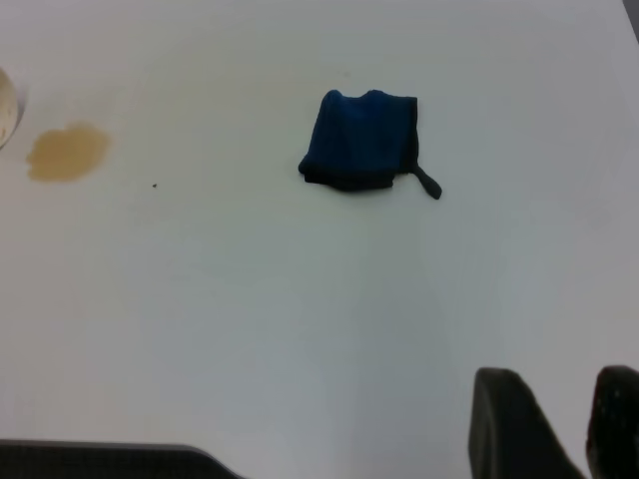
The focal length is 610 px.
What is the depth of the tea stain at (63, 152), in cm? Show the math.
True size ≈ 7.4 cm
Edge pixels: (31, 152), (106, 152)
Size in pixels = 106 - 31 = 75 px
Depth = focal length · true size / size in pixels = 610 · 7.4 / 75 = 60.2 cm
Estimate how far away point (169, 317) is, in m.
0.513
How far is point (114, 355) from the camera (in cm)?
49.5
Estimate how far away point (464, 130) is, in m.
0.625
